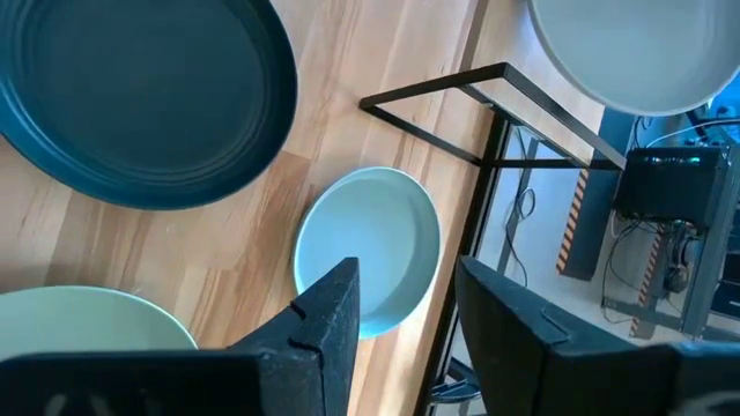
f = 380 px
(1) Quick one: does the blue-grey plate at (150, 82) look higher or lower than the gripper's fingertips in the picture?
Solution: Higher
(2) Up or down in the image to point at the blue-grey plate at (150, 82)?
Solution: Up
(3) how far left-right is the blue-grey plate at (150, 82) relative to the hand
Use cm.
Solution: 17.9 cm to the left
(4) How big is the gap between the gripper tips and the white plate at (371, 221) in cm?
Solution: 30.8 cm
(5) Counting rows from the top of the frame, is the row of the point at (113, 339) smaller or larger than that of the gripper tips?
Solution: Larger
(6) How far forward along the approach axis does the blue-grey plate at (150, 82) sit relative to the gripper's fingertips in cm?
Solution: 19.6 cm
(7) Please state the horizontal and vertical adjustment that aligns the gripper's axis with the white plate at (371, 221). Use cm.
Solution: 1.7 cm to the left; 10.4 cm down
